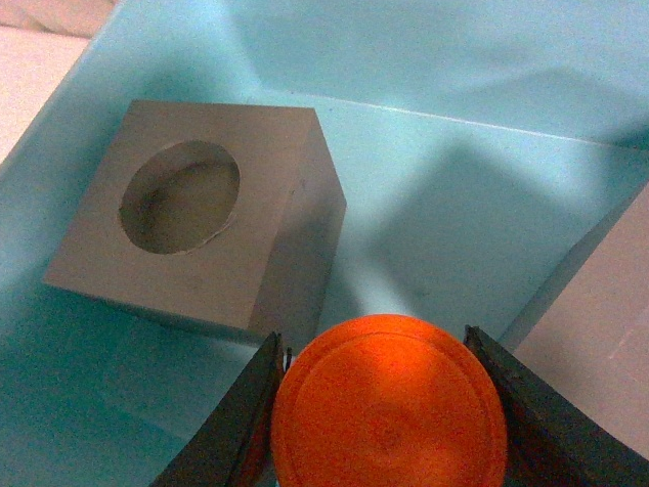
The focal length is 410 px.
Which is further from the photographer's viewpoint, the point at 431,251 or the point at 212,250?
the point at 431,251

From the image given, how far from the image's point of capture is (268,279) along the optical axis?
0.147m

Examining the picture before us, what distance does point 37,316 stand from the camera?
0.174 meters

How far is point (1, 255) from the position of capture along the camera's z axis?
0.157 m

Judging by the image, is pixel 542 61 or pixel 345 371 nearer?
pixel 345 371

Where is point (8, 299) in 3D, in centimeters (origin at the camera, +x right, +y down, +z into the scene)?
(-12.7, 2.2, 16.2)

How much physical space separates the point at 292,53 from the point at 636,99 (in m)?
0.185

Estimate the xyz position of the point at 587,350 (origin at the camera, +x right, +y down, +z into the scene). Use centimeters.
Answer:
(7.6, 3.1, 11.7)

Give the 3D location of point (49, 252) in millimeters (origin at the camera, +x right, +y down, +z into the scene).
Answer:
(-118, 4, 174)

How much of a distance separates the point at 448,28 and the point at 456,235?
104mm

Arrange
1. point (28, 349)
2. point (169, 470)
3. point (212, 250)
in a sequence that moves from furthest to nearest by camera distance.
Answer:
point (28, 349)
point (212, 250)
point (169, 470)

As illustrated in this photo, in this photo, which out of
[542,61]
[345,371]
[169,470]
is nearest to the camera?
[169,470]

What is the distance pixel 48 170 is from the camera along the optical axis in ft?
0.551

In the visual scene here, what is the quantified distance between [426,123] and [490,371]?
0.658 feet

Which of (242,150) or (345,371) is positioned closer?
(345,371)

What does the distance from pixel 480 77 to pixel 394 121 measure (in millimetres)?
59

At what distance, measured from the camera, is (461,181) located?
9.20 inches

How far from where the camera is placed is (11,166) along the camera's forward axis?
0.510 ft

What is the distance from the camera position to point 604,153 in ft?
0.731

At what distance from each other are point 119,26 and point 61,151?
0.066 meters

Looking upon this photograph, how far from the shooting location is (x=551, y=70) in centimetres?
19.7

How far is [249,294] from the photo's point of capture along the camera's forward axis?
141 mm
